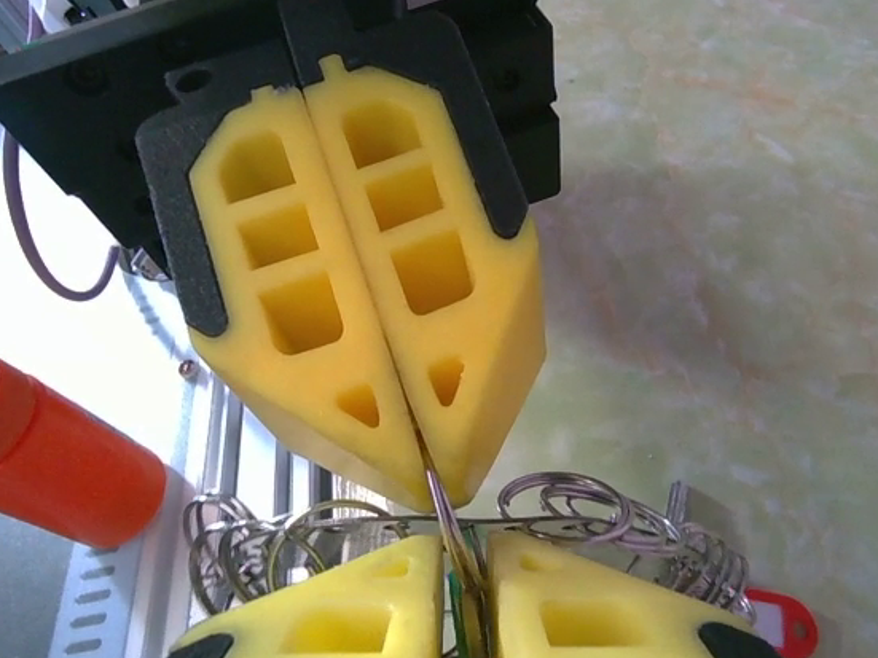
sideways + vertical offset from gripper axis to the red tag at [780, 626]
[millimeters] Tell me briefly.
Move 117 mm right and 123 mm down.
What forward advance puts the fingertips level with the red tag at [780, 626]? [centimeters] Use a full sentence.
The approach-axis offset between the TCP and the red tag at [780, 626] is 8.7 cm.
